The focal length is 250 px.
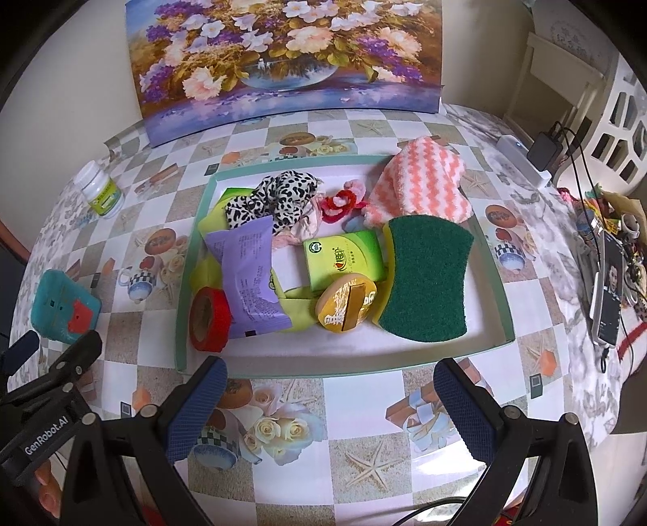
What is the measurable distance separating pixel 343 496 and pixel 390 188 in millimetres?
294

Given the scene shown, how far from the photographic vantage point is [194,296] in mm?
210

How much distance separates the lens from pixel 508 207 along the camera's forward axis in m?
0.27

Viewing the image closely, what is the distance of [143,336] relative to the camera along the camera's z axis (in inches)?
8.26

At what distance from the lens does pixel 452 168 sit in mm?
223

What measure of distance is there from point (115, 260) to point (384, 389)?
373 mm

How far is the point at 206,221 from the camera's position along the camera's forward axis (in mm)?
224

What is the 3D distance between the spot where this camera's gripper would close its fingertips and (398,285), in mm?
78

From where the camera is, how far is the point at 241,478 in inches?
6.11

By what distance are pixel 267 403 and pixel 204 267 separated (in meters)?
0.14

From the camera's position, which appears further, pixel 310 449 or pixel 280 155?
pixel 280 155

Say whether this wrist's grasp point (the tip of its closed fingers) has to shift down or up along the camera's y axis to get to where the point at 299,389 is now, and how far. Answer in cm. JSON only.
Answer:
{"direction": "down", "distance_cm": 4.9}

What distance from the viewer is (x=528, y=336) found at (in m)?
0.20

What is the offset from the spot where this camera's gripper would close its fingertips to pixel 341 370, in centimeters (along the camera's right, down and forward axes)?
(1.0, 3.3, 6.4)

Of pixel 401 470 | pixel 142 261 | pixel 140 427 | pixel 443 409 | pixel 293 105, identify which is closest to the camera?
pixel 140 427

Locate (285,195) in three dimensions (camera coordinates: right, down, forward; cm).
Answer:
(-3.5, -7.5, 19.5)

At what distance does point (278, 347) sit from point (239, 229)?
0.339 feet

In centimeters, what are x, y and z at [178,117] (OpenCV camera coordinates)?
(-28.9, -32.4, 33.3)

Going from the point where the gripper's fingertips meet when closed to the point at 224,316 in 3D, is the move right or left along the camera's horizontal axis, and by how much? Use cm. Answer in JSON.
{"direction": "left", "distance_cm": 8.0}

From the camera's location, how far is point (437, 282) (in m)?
0.18

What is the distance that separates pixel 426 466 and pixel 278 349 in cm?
16.4

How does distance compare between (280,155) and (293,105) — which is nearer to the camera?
(280,155)

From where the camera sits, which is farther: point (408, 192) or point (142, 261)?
point (142, 261)

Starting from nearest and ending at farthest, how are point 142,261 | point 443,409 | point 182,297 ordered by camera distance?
point 443,409, point 182,297, point 142,261

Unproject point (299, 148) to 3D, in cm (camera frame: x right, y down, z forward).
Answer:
(-4.0, -19.4, 31.3)

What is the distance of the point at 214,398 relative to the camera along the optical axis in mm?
91

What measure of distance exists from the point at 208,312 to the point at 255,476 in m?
0.15
